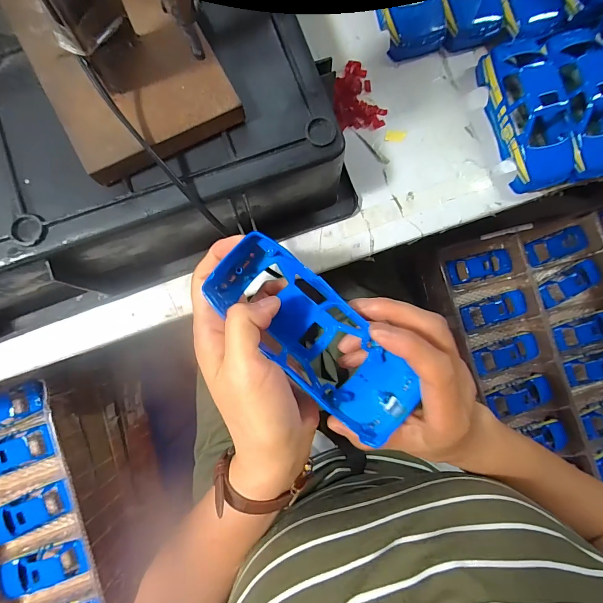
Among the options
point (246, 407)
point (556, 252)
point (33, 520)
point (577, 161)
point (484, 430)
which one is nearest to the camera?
point (246, 407)

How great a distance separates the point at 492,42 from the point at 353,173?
0.185 m

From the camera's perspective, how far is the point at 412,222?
12.51 inches

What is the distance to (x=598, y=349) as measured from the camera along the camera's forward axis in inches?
25.42

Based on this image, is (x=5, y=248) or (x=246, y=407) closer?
(x=246, y=407)

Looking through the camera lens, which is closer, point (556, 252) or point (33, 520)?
point (33, 520)

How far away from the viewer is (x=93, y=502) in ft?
1.625

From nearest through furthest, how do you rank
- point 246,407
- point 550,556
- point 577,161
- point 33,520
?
point 246,407 → point 550,556 → point 577,161 → point 33,520

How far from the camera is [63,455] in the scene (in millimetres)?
474

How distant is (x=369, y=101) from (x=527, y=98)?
0.133m

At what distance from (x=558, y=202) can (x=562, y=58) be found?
408 mm

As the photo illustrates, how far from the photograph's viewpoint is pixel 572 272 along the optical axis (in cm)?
64.1

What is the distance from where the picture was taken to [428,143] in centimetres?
32.6

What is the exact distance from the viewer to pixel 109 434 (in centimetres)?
57.0

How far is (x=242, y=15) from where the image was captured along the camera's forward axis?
0.781 feet

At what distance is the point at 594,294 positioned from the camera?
66.0cm

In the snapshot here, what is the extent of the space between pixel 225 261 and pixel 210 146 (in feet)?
0.295

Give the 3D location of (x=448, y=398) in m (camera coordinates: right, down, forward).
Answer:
(0.076, 0.050, 0.181)

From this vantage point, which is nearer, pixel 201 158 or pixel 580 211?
pixel 201 158

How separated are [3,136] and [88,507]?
481mm

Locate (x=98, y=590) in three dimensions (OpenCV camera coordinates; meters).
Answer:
(-0.269, 0.382, 0.460)

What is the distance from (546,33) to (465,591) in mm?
444

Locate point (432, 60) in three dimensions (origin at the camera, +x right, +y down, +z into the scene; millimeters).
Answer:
(125, -230, 332)
